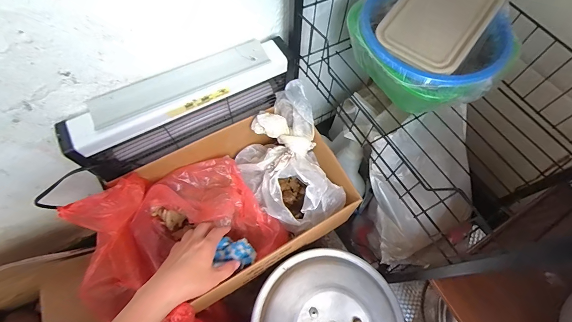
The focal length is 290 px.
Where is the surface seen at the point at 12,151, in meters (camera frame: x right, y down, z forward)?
(-0.383, -0.014, 0.414)

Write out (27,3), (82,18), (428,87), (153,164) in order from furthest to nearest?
(153,164), (428,87), (82,18), (27,3)

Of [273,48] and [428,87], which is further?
[273,48]

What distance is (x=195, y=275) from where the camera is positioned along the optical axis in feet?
1.16

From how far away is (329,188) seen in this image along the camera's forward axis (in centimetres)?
49.5

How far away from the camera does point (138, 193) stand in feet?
1.44

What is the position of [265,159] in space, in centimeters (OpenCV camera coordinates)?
(-3.8, -0.3, 53.7)

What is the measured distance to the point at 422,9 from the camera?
1.372ft

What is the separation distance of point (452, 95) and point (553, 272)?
1.033ft

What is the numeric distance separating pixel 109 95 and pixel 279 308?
401 mm

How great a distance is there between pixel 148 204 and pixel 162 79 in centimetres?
20.9

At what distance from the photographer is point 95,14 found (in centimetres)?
33.9

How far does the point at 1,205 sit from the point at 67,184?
0.09m

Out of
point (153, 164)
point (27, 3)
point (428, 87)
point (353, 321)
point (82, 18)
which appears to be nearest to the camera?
point (27, 3)

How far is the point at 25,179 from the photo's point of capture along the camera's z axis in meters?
0.46

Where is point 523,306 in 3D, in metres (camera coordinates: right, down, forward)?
(0.349, 0.214, 0.430)

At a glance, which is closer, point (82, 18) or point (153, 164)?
point (82, 18)

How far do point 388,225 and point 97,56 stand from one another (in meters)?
0.54

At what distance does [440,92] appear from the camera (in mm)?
381

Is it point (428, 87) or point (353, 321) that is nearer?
point (428, 87)

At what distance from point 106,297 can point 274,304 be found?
0.779 feet

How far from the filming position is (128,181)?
1.447 feet

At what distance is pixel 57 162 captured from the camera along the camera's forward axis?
46.6cm
